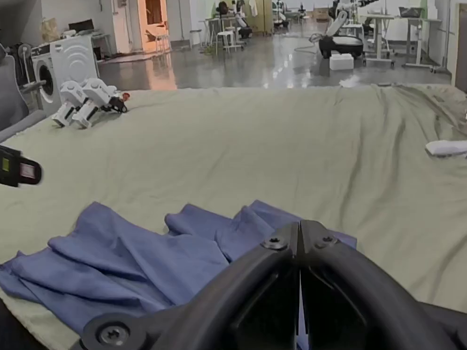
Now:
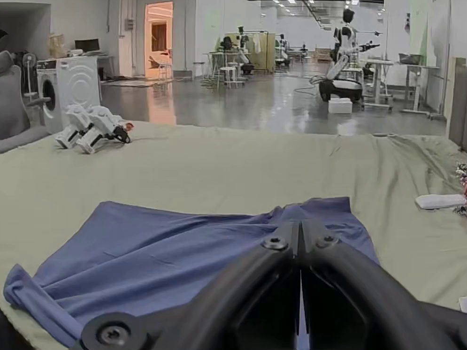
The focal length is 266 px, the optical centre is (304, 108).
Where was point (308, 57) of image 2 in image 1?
[306, 17]
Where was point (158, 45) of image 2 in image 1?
[154, 18]
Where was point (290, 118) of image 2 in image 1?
[292, 77]
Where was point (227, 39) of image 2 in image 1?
[223, 4]
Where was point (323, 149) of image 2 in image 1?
[325, 101]
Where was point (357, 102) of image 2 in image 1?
[358, 58]
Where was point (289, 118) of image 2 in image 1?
[291, 77]
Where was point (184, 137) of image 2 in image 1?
[182, 100]
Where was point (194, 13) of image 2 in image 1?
out of view
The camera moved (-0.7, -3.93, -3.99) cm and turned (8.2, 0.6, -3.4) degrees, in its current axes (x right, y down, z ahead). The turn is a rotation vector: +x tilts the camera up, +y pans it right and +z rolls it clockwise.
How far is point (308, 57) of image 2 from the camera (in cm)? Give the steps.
Match in image 1: (306, 17)
Lens distortion: small
With the camera's turn undone = (306, 17) rotated by (-8.2, -0.6, 3.4) degrees = (307, 58)
Shift in x = 307 - 308 = -1 px, too small to triangulate
Depth by eye: about 718.6 cm
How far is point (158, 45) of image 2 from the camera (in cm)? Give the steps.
Match in image 1: (154, 18)
Lens distortion: too large to triangulate
Depth by eye: about 699.8 cm
